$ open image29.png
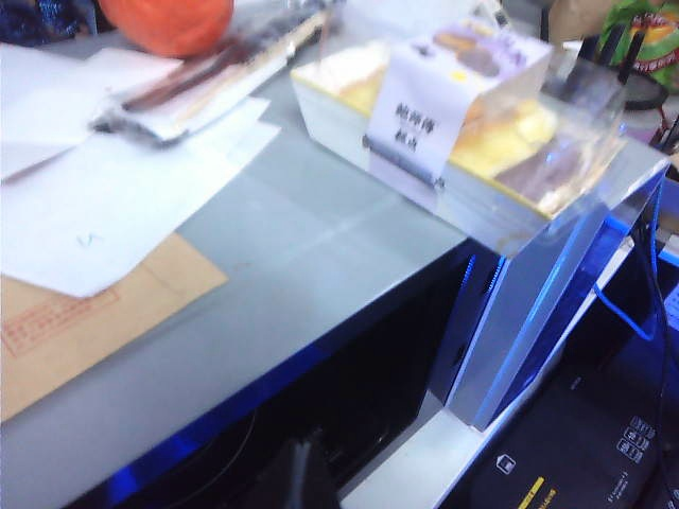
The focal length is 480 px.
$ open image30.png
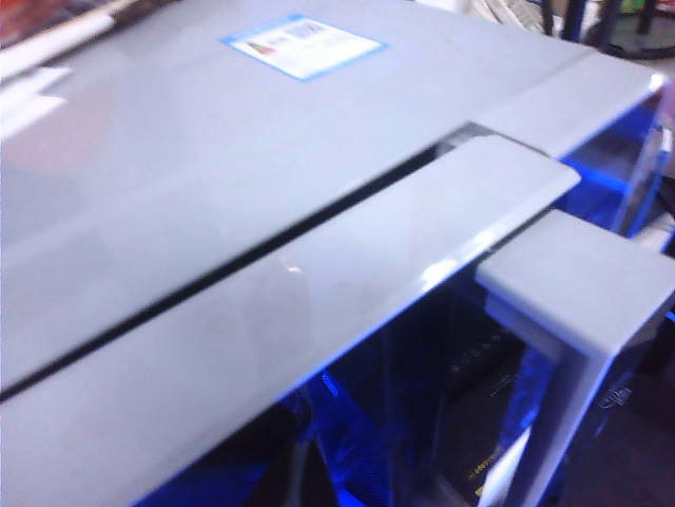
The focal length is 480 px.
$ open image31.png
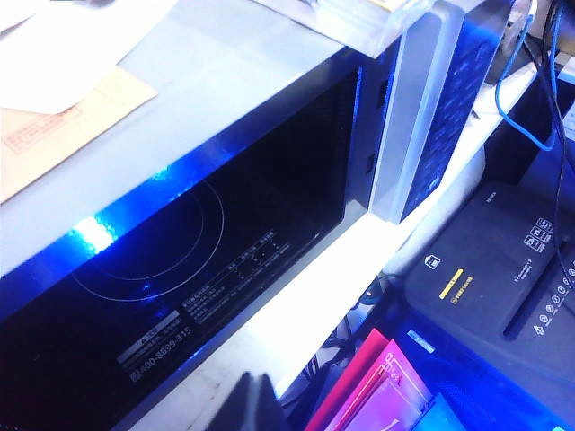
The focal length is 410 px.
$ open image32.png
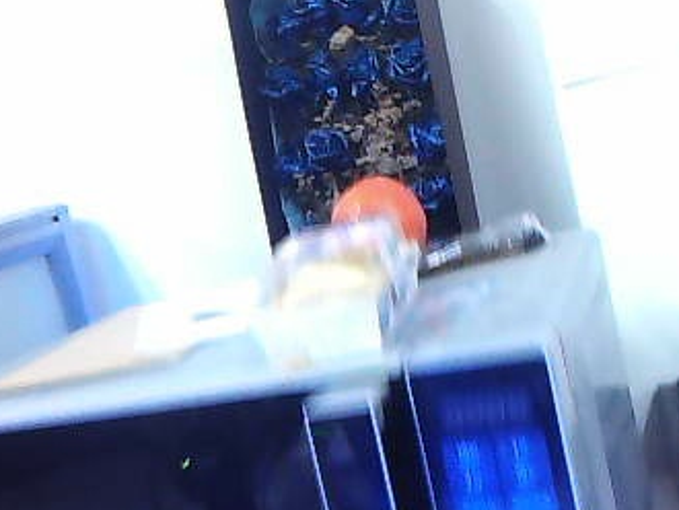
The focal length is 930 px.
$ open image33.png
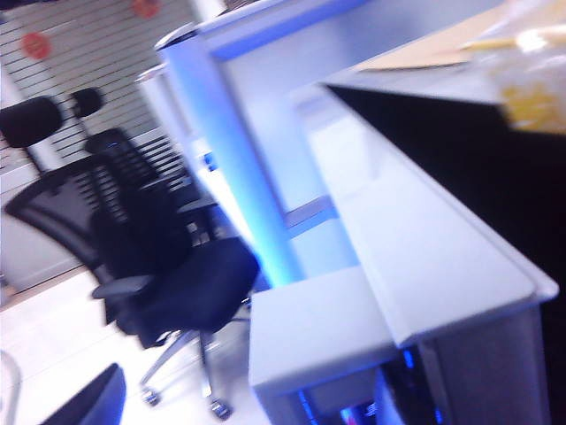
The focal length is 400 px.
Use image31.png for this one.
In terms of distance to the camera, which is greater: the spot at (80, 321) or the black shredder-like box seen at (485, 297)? the black shredder-like box seen at (485, 297)
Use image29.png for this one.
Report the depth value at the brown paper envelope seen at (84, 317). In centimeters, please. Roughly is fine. 16 cm
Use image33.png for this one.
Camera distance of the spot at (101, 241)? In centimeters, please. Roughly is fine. 136 cm
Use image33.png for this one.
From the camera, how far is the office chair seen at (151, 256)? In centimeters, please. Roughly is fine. 148 cm
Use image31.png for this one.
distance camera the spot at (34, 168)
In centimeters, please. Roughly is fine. 18 cm
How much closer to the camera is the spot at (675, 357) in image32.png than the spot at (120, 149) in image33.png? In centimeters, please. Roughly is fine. 123 cm
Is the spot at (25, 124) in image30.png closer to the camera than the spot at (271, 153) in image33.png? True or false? true
